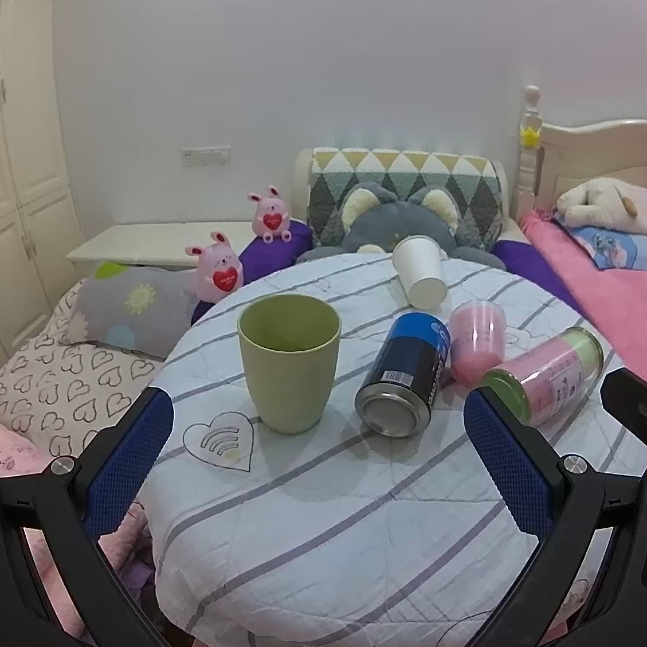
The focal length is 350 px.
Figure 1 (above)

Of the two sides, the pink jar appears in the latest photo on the right.
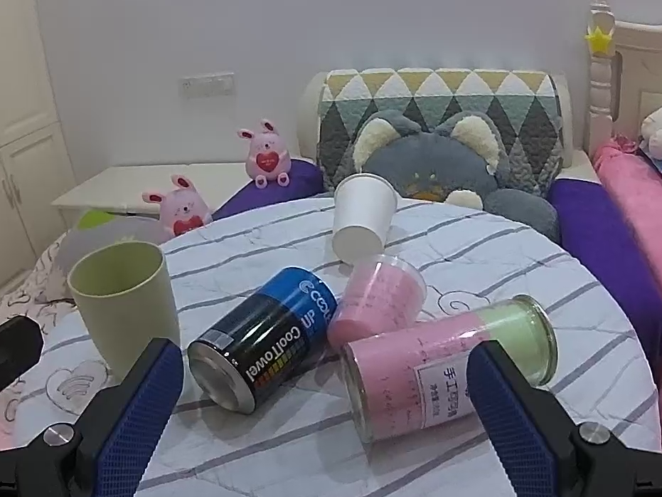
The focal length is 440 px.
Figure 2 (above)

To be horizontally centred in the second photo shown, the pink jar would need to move left.
